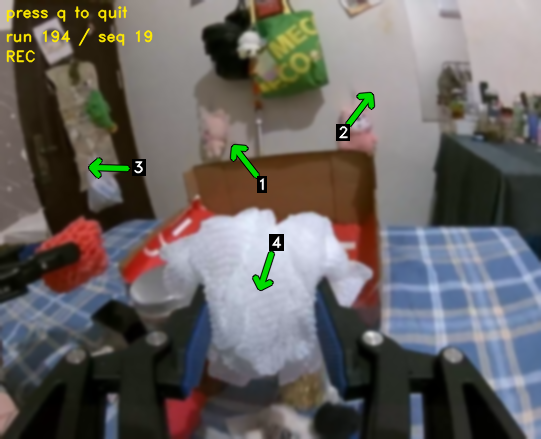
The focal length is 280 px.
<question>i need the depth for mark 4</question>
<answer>97 mm</answer>
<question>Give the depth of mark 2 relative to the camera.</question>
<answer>1165 mm</answer>
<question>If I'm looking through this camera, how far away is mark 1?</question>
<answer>1488 mm</answer>
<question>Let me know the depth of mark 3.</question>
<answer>1277 mm</answer>
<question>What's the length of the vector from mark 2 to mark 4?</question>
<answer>1319 mm</answer>
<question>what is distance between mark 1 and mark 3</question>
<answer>812 mm</answer>
